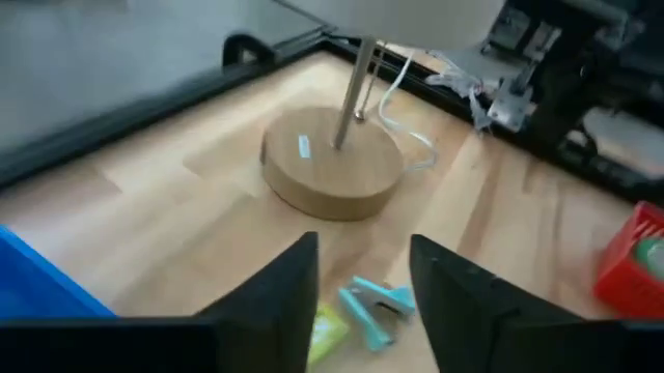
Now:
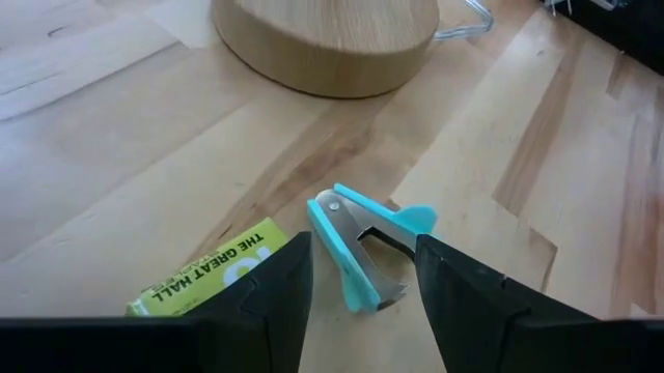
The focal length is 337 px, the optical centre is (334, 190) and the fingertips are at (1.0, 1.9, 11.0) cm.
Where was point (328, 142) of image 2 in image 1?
[345, 250]
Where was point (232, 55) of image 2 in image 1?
[281, 199]
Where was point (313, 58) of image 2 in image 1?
[333, 202]
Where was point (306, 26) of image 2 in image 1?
[327, 185]
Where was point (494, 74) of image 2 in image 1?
[442, 188]
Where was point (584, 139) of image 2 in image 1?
[507, 228]
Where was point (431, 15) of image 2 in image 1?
[396, 164]
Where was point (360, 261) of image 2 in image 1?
[373, 320]
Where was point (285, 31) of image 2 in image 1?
[316, 190]
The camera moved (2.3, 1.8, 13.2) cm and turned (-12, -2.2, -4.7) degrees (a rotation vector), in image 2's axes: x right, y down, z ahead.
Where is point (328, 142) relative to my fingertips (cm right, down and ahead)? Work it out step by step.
In image 1: (345, 250)
Lens distortion: small
Corrected for the turn = (345, 250) rotated by (12, 2.2, 4.7) degrees = (356, 180)
Disparity in y = 180 − 142 = 38 px
Pixels from centre = 180 − 190 = -10 px
Depth = (focal length × move down − pixels from centre × move ahead) ÷ disparity = (337 × 1.8 − (-10) × 13.2) ÷ 38 = (606.6 − (-132)) ÷ 38 = 738.6 ÷ 38 = 19.4 cm
Right of the camera = (x − centre x) × depth ÷ focal length = (328 − 334) × 19.4 ÷ 337 = -0.3 cm
Down from the camera = (y − centre y) × depth ÷ focal length = (142 − 190) × 19.4 ÷ 337 = -2.8 cm
Offset = (right, down, depth) − fingertips = (-0.3, -2.8, 19.4) − (1.0, 1.9, 11.0) = (-1.3, -4.7, 8.4) cm
Between the fingers? no
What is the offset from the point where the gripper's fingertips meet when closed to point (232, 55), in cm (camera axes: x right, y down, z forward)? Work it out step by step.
In image 1: (281, 199)
Lens distortion: small
Corrected for the turn = (281, 199) rotated by (12, 2.2, 4.7) degrees = (296, 124)
Disparity in y = 124 − 55 = 69 px
Pixels from centre = 124 − 190 = -66 px
Depth = (focal length × move down − pixels from centre × move ahead) ÷ disparity = (337 × 1.8 − (-66) × 13.2) ÷ 69 = (606.6 − (-871.2)) ÷ 69 = 1477.8 ÷ 69 = 21.4 cm
Right of the camera = (x − centre x) × depth ÷ focal length = (232 − 334) × 21.4 ÷ 337 = -6.5 cm
Down from the camera = (y − centre y) × depth ÷ focal length = (55 − 190) × 21.4 ÷ 337 = -8.6 cm
Offset = (right, down, depth) − fingertips = (-6.5, -8.6, 21.4) − (1.0, 1.9, 11.0) = (-7.5, -10.5, 10.4) cm
Between the fingers? no
